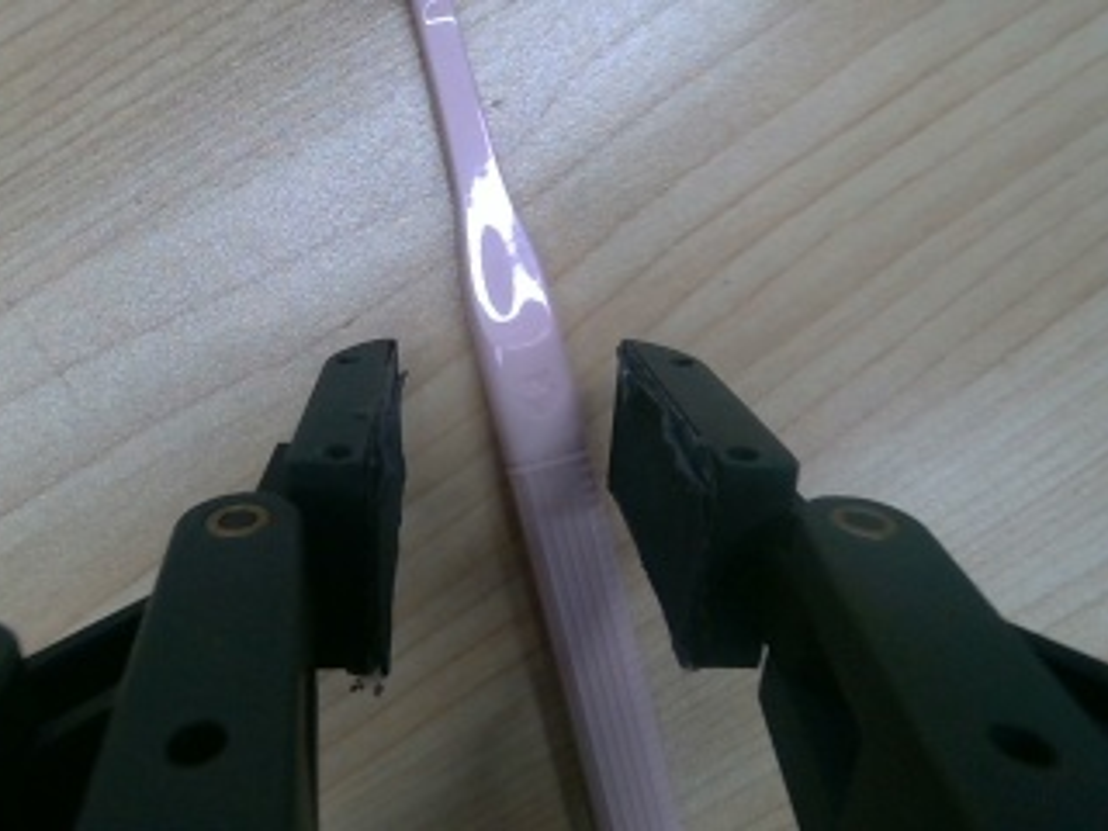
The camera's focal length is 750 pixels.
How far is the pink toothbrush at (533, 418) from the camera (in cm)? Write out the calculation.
Physical size ≈ 1.3 cm
Endpoints: (496, 428), (579, 406)
Size in the image = √((579 − 496)² + (428 − 406)²) = 86 px
Depth = focal length × physical size ÷ size in the image = 750 × 1.3 ÷ 86 = 11.3 cm
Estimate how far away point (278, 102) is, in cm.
10.9
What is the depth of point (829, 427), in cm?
12.0
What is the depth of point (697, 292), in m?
0.116
